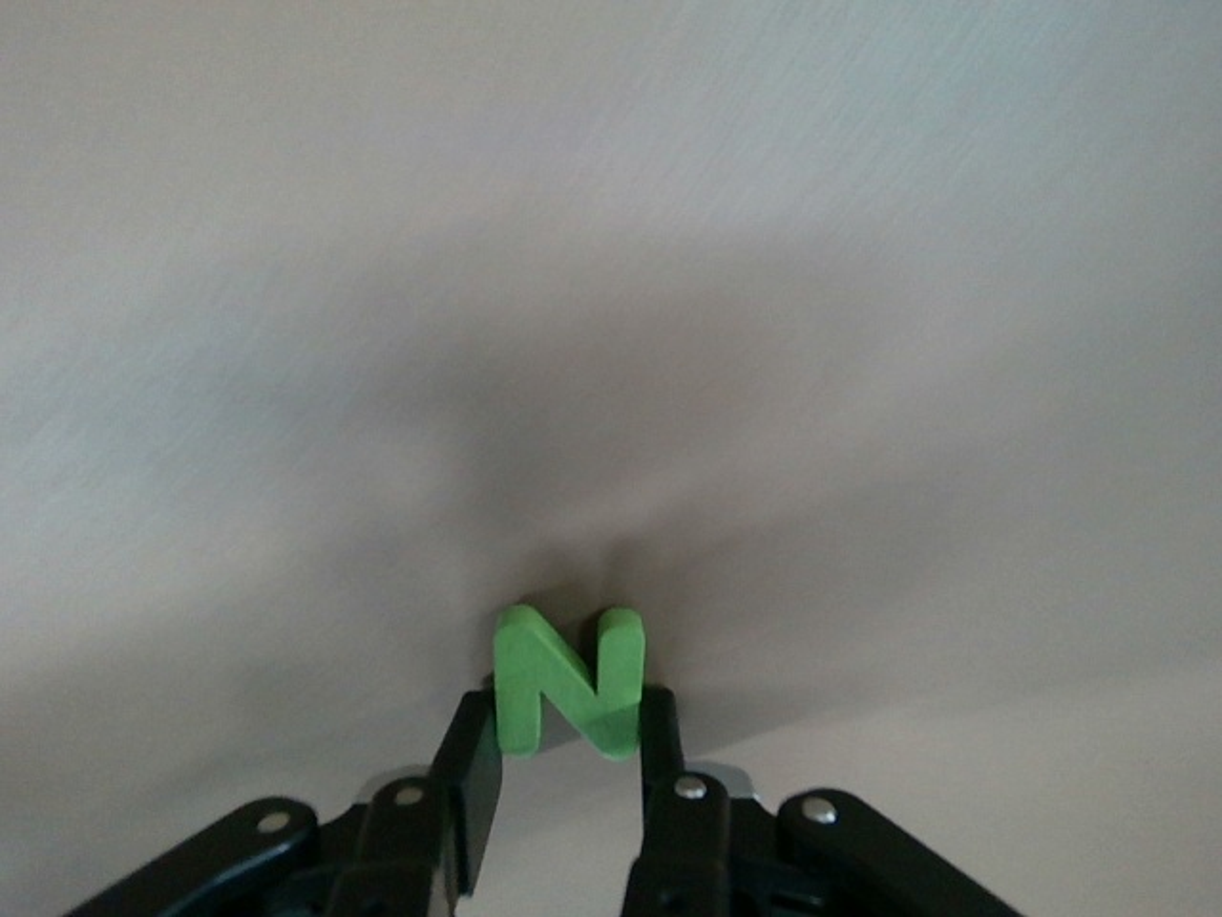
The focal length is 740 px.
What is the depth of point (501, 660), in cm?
14.1
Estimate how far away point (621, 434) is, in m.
0.138
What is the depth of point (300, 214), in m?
0.130
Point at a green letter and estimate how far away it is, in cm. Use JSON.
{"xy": [537, 663], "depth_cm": 14.1}
